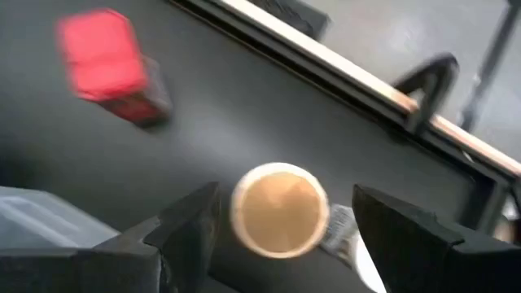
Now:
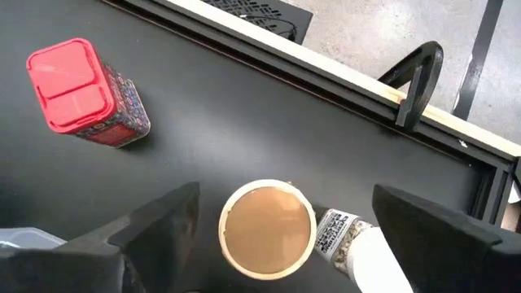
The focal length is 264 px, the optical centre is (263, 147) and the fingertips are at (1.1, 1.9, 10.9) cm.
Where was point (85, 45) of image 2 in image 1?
[118, 18]
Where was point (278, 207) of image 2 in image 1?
[292, 192]
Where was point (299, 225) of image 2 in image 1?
[310, 210]
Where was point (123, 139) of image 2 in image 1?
[141, 115]
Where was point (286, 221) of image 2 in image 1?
[299, 205]
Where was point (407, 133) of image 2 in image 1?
[415, 139]
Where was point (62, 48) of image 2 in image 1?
[96, 18]
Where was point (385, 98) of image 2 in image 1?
[395, 103]
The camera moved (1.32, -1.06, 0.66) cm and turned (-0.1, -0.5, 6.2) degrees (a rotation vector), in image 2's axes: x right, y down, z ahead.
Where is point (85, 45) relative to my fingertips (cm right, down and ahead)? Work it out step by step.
Same point in image 1: (118, 18)
Lens distortion: small
With the camera's turn undone = (118, 18) rotated by (0.1, 0.5, -6.2) degrees = (108, 34)
Parallax in x = 108 − 85 = 23 px
Pixels from centre = 108 − 263 = -155 px
Depth = (focal length × move right − pixels from centre × move ahead) / parallax = (264 × 1.32 − (-155) × 0.66) / 23 = (348.48 − (-102.3)) / 23 = 450.78 / 23 = 19.6 cm
Right of the camera ≈ -13.5 cm
Down from the camera ≈ -7.7 cm
Offset = (right, down, depth) − fingertips = (-13.5, -7.7, 19.6) − (1.1, 1.9, 10.9) = (-14.6, -9.6, 8.7) cm
Would the fingertips close on that exact spot? no
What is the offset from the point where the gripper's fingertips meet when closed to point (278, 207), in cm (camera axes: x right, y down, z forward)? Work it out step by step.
Same point in image 1: (292, 192)
Lens distortion: small
With the camera's turn undone = (292, 192) rotated by (0.1, 0.5, -6.2) degrees = (299, 188)
Parallax in x = 299 − 278 = 21 px
Pixels from centre = 299 − 263 = 36 px
Depth = (focal length × move right − pixels from centre × move ahead) / parallax = (264 × 1.32 − 36 × 0.66) / 21 = (348.48 − 23.76) / 21 = 324.72 / 21 = 15.5 cm
Right of the camera = (x − centre x) × depth / focal length = (278 − 263) × 15.5 / 264 = 0.9 cm
Down from the camera = (y − centre y) × depth / focal length = (207 − 147) × 15.5 / 264 = 3.5 cm
Offset = (right, down, depth) − fingertips = (0.9, 3.5, 15.5) − (1.1, 1.9, 10.9) = (-0.2, 1.6, 4.6) cm
Would the fingertips close on that exact spot? no
